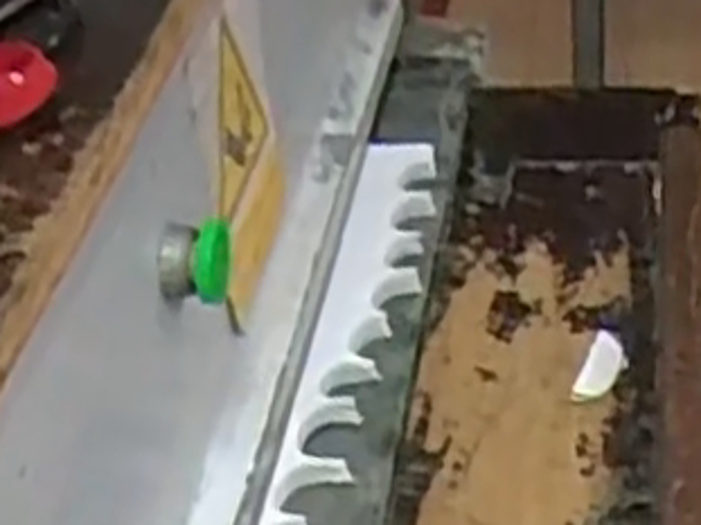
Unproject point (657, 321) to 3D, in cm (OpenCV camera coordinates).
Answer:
(18.3, 3.5, 88.2)

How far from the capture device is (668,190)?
0.949m

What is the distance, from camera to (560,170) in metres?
1.032

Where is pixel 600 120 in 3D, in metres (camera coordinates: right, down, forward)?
(0.194, -0.111, 1.157)

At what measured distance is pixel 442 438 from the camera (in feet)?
2.799

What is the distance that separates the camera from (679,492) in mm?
751

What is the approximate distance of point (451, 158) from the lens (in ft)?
3.540

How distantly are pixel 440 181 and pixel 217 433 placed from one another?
0.318 m

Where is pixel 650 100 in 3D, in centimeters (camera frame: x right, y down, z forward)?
(22.5, -12.2, 111.3)

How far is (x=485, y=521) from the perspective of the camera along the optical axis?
804mm

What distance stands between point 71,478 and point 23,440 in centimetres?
4.4

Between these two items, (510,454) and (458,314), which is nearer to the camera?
(510,454)

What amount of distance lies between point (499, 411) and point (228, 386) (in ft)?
0.531

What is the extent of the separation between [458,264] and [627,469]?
0.686 ft

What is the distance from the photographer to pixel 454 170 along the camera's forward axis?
1.065 m

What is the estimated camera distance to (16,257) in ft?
1.817

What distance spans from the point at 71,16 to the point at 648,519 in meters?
0.386

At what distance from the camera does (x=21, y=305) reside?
1.765 ft

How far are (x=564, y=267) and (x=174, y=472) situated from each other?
0.324 meters
